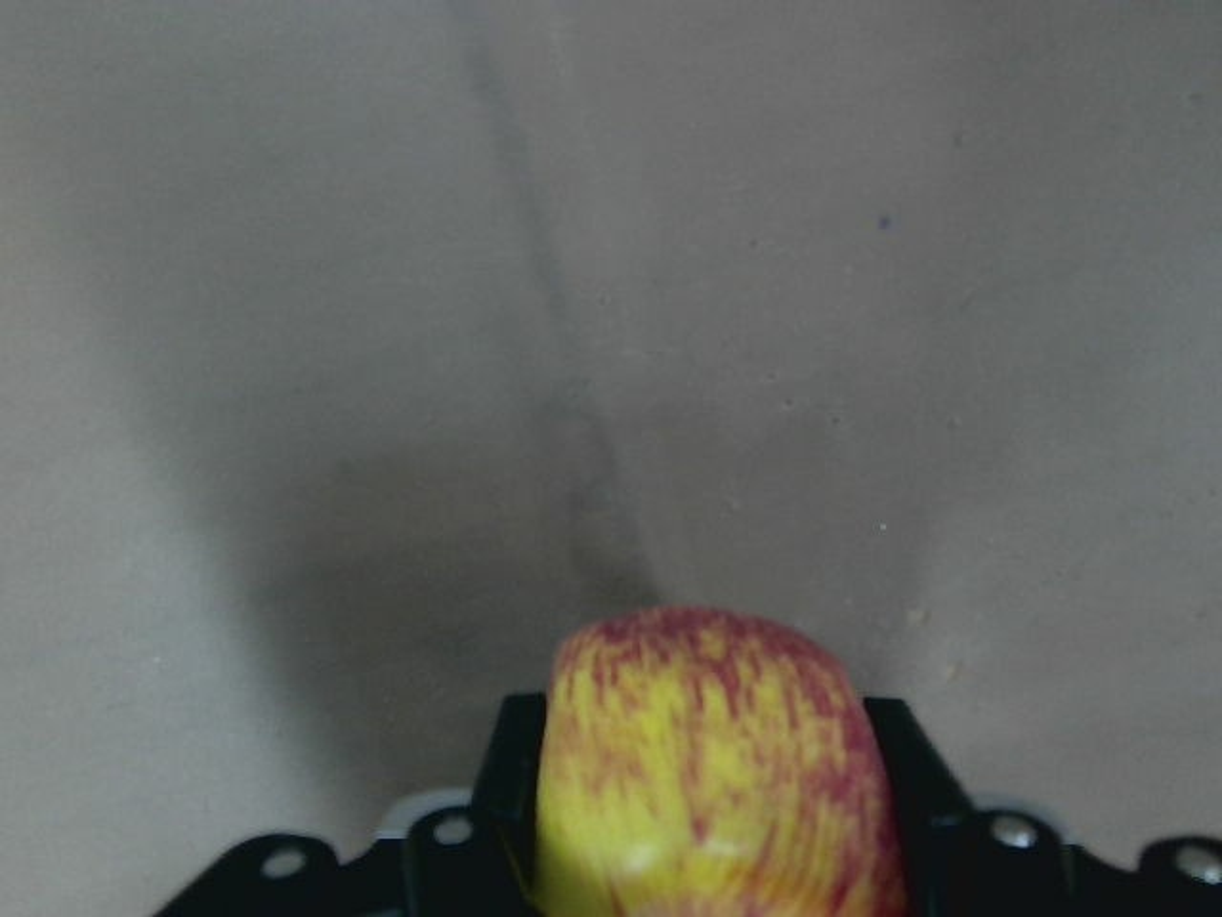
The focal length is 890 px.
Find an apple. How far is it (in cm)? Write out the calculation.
Position in the image: (715, 778)
Edges: (541, 762), (881, 762)
Span in pixels = 881 − 541 = 340 px
Actual span ≈ 4.7 cm
Depth = focal length × actual span / span in pixels = 890 × 4.7 / 340 = 12.3 cm
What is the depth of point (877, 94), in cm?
14.9
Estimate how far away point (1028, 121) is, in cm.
14.9
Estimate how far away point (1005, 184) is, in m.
0.151
